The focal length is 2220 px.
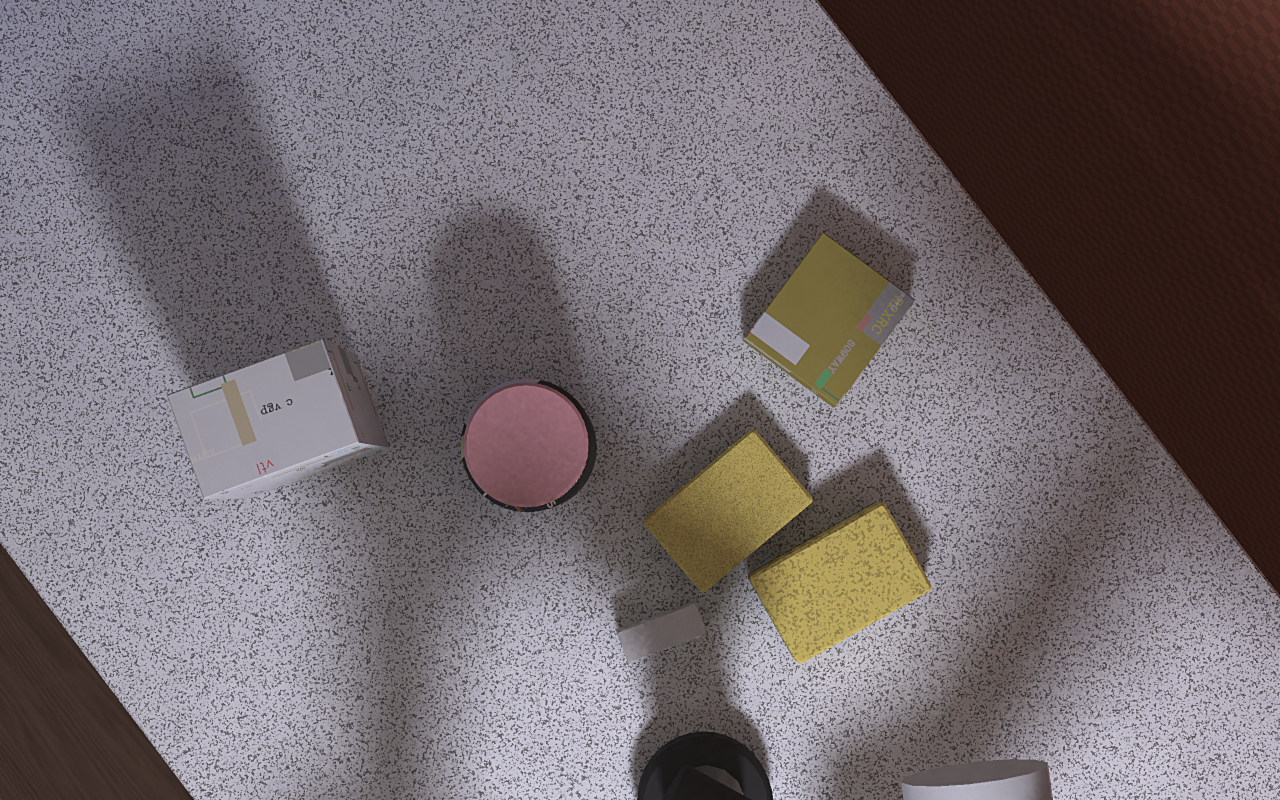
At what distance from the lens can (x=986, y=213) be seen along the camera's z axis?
2245 millimetres

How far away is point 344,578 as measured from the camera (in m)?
1.447

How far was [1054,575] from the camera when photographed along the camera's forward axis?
1.448 metres

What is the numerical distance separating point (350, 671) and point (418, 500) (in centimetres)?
12.0

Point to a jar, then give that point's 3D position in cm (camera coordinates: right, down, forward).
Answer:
(528,445), at (-6.7, 2.8, 134.3)

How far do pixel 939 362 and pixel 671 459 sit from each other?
18.7 cm

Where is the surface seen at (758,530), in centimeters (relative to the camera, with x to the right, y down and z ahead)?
(7.6, 8.3, 142.0)

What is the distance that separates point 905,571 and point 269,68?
52.9cm

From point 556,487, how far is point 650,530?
0.103 metres

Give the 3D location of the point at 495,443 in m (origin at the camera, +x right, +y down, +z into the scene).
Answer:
(-0.087, 0.026, 1.343)

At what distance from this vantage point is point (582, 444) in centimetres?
134.3

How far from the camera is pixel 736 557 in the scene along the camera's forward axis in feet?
4.657

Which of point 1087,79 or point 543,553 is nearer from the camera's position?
point 543,553

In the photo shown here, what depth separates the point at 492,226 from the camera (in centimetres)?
145.6

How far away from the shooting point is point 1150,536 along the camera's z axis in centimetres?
144.9

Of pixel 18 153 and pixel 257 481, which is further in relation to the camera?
pixel 18 153

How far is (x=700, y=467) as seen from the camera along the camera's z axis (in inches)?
57.10
